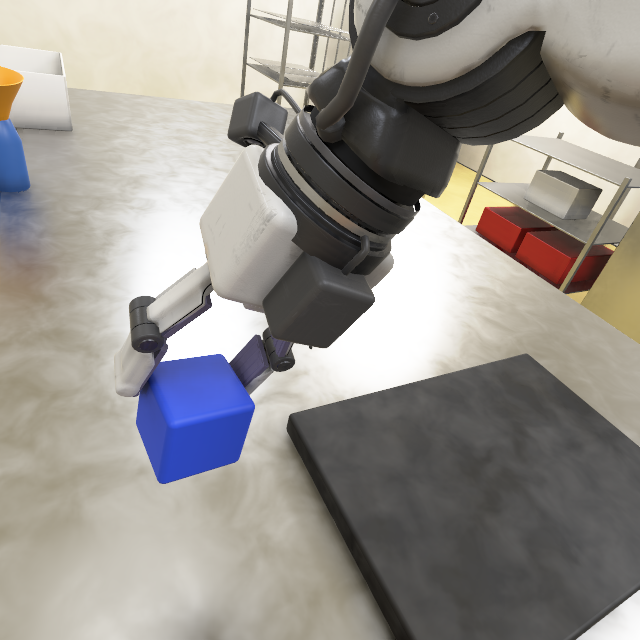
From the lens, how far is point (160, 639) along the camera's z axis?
33.7 cm

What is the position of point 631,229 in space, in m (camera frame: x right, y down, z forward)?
(1.562, -0.454, 2.200)

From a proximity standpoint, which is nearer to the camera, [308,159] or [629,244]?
[308,159]

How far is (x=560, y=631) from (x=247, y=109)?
463 millimetres

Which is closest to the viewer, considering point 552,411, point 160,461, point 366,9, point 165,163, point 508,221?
point 366,9

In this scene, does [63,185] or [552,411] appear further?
[63,185]

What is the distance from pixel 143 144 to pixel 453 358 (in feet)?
3.51

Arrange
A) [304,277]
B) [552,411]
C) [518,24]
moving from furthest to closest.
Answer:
[552,411] > [304,277] > [518,24]

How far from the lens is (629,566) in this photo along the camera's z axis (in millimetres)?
427

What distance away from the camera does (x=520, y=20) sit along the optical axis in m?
0.11

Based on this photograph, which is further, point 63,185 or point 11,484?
point 63,185

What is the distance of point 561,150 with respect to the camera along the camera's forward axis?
2.51 m

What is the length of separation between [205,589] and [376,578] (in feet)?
0.48

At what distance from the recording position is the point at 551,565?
41.3 cm

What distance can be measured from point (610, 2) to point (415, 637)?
40.3cm

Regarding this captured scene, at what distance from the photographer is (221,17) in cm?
447.9

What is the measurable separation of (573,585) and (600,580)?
0.03 metres

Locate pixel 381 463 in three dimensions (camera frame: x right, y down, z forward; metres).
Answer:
(0.066, 0.154, 0.472)

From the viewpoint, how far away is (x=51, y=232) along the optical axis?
0.78 m

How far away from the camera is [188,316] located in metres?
0.20

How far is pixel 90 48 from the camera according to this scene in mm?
4171

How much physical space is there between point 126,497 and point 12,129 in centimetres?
78.6

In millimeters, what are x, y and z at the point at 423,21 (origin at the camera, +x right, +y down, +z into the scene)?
(29, -84, 123)
